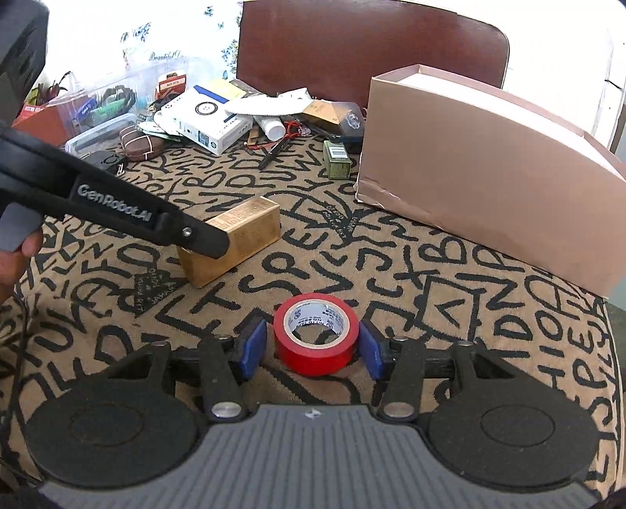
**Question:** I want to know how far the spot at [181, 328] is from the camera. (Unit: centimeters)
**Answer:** About 15.9 centimeters.

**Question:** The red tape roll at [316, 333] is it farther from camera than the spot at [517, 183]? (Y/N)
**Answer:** N.

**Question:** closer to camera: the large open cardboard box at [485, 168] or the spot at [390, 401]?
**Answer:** The spot at [390, 401].

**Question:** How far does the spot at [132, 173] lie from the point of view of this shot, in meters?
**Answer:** About 0.316 meters.

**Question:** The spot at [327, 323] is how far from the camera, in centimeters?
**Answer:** About 15.3 centimeters.

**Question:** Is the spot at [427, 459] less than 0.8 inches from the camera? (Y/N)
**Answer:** N.

